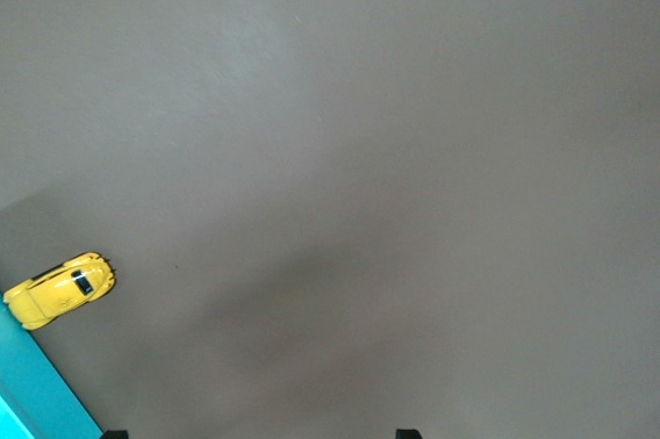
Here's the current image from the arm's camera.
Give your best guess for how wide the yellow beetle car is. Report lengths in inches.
1.7
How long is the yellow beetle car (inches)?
4.2
